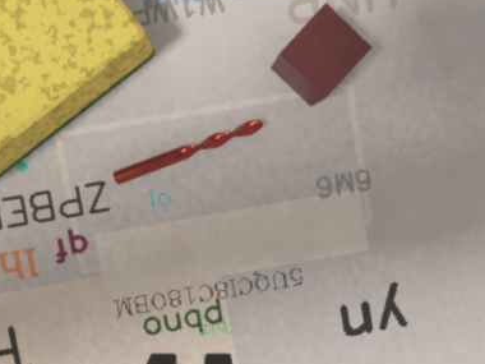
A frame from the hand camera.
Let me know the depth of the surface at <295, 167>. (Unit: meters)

0.232

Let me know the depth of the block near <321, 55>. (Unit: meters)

0.200

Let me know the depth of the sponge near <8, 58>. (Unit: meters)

0.184

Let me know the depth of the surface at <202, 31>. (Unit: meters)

0.227

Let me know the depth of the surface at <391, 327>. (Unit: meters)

0.239

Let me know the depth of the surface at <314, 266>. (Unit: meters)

0.235

